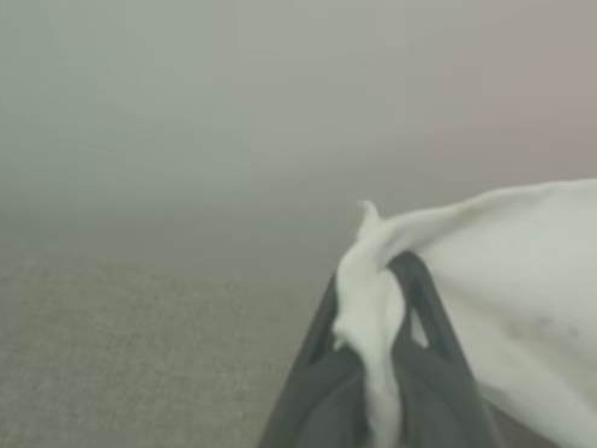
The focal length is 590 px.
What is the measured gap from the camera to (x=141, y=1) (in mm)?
355

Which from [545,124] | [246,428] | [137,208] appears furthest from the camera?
[137,208]

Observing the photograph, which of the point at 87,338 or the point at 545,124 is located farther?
the point at 545,124

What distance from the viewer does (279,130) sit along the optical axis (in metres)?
0.39

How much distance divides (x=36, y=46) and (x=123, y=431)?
26.6 centimetres

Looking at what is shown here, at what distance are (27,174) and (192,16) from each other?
169 millimetres

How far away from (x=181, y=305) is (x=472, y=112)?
0.706 ft

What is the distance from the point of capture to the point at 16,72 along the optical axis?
0.39 meters

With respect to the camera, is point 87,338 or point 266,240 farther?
point 266,240

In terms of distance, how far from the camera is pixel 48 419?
207mm

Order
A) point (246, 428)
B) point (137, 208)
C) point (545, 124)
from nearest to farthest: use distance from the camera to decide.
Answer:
point (246, 428)
point (545, 124)
point (137, 208)

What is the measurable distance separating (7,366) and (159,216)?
8.92 inches

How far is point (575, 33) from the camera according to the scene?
32.4cm

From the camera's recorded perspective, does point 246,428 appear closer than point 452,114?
Yes

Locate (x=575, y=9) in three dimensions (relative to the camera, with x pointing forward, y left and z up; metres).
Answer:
(0.316, -0.158, 0.125)

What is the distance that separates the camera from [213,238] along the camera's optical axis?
17.52 inches

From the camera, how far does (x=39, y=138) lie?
0.42 m

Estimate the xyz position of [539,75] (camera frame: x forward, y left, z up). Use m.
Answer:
(0.342, -0.147, 0.092)

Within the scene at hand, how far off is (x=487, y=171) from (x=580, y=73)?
8.6cm

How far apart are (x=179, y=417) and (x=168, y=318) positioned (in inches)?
2.01

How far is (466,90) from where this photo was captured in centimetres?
35.5

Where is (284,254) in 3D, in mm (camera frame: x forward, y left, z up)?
(446, 10, -22)

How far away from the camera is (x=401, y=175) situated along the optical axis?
15.60 inches
